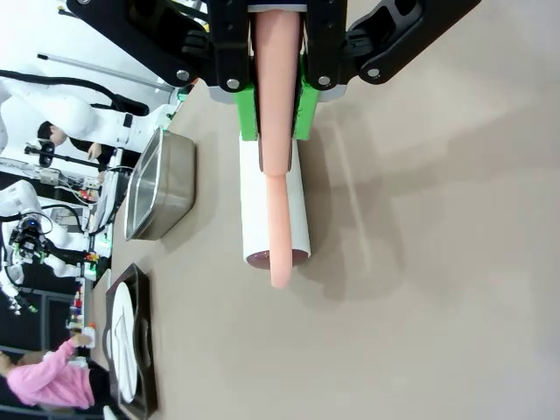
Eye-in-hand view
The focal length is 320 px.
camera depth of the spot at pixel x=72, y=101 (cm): 71.6
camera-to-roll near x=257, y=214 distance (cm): 18.5
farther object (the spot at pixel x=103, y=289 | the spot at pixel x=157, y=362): spot at pixel x=103, y=289
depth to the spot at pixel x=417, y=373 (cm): 14.0
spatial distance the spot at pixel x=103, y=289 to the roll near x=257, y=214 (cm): 200.2
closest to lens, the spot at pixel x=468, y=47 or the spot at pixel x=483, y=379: spot at pixel x=483, y=379
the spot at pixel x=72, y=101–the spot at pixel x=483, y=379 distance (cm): 97.6
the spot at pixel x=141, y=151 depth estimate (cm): 91.0
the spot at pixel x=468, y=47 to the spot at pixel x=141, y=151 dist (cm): 93.8
